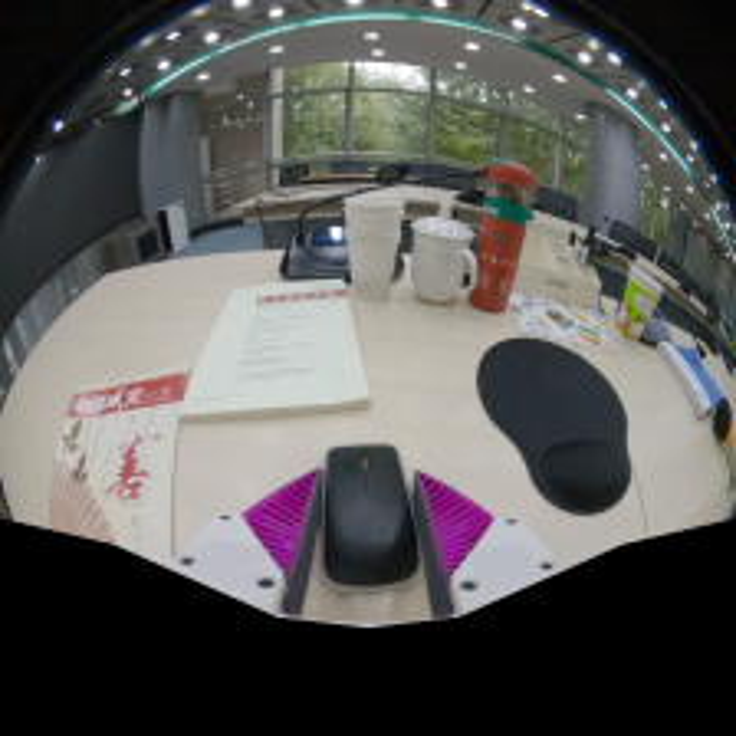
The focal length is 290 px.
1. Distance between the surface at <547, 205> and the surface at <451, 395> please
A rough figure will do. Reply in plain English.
The distance is about 329 centimetres.
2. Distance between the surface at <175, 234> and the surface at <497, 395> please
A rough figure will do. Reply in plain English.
The distance is about 448 centimetres.
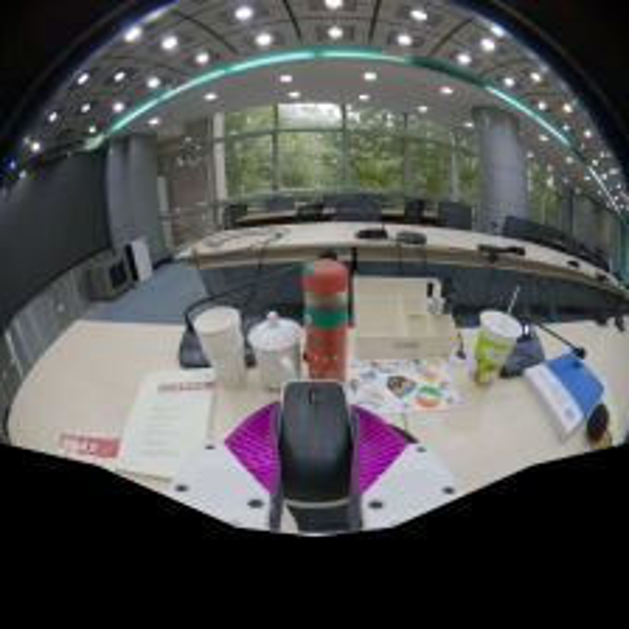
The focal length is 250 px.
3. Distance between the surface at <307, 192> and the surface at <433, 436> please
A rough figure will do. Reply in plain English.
The distance is about 503 centimetres.
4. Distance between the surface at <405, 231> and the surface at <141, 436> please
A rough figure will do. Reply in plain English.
The distance is about 170 centimetres.
